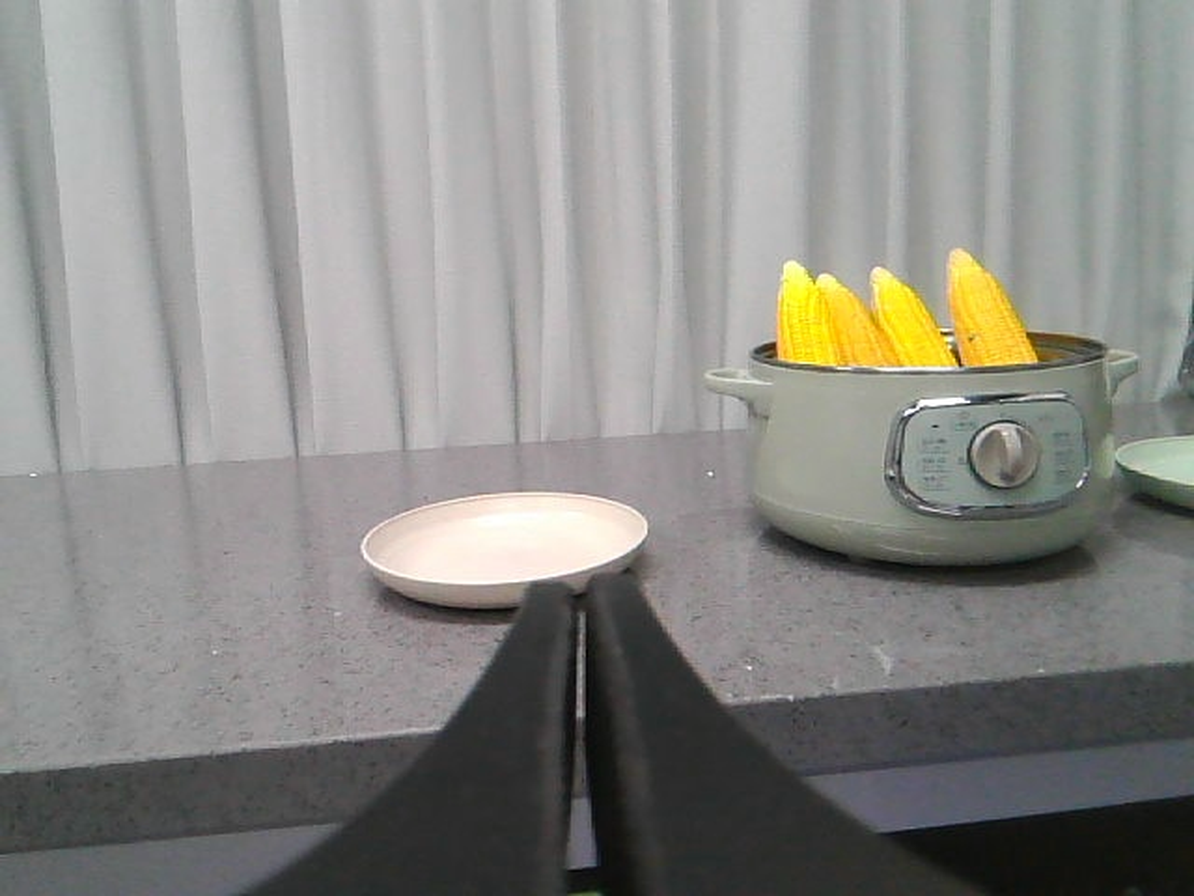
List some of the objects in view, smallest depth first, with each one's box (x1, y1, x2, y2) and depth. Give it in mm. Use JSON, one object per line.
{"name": "white shallow bowl", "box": [360, 493, 647, 609], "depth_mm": 663}
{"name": "yellow corn cob", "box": [948, 248, 1037, 366], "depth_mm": 691}
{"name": "yellow corn cob", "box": [776, 261, 840, 366], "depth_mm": 699}
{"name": "yellow corn cob", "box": [815, 273, 899, 366], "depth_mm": 712}
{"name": "yellow corn cob", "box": [871, 267, 957, 368], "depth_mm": 739}
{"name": "white curtain", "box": [0, 0, 1194, 474], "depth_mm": 1012}

